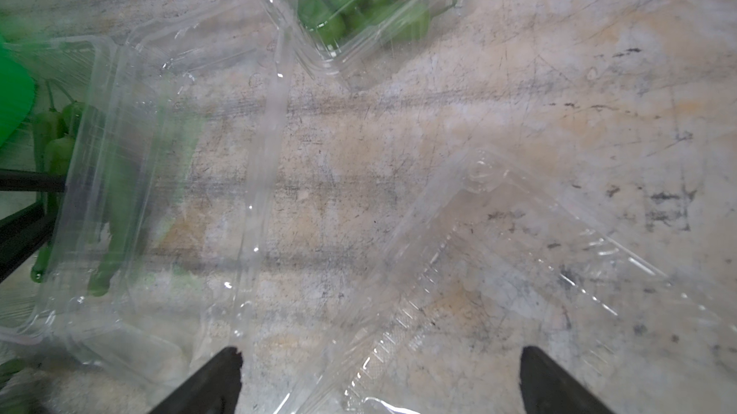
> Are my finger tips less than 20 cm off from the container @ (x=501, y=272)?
Yes.
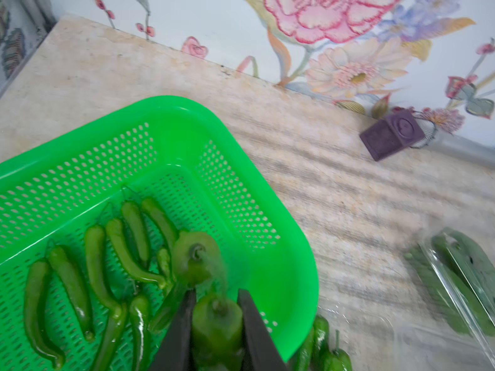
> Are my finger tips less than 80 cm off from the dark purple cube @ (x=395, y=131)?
Yes.
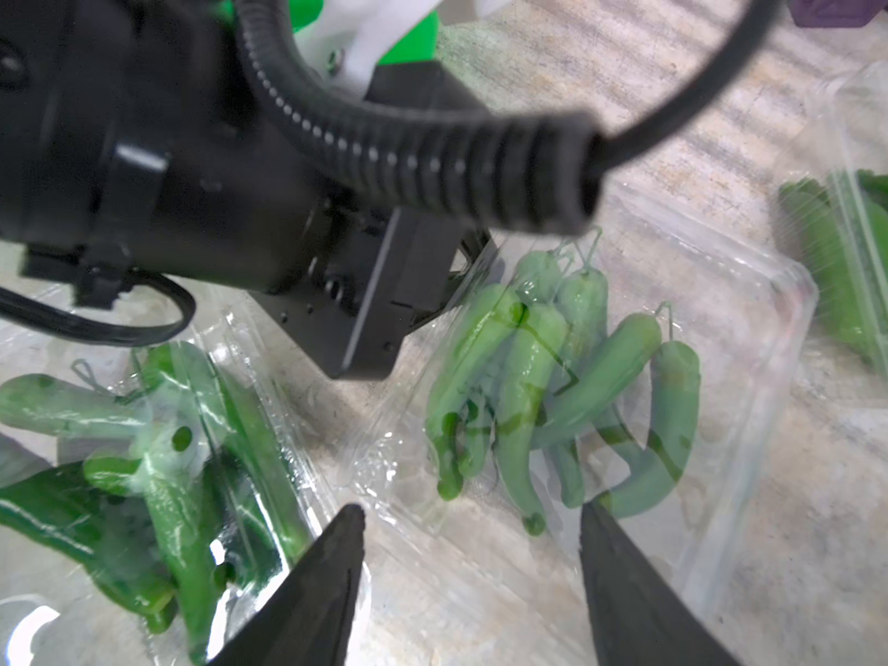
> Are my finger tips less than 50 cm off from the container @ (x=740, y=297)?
Yes.
